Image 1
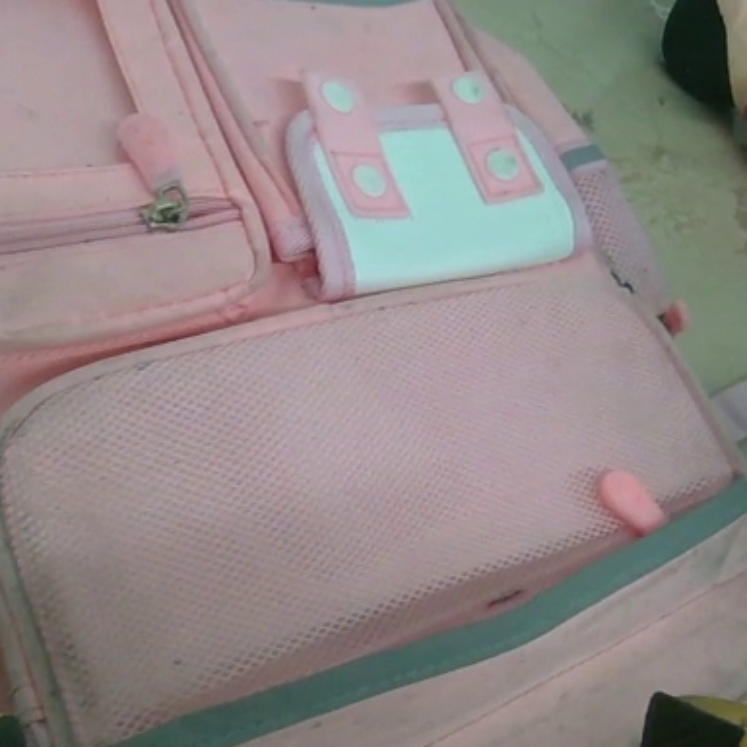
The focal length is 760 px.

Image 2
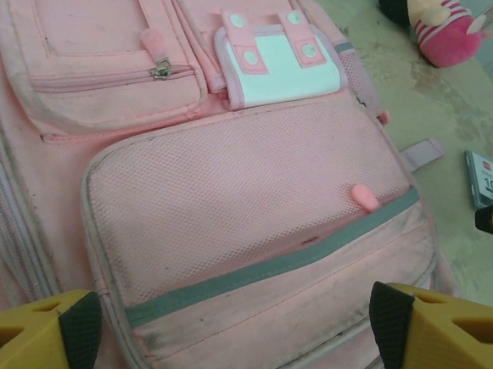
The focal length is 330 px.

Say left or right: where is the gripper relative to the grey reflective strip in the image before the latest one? right
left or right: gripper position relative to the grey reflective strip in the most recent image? right
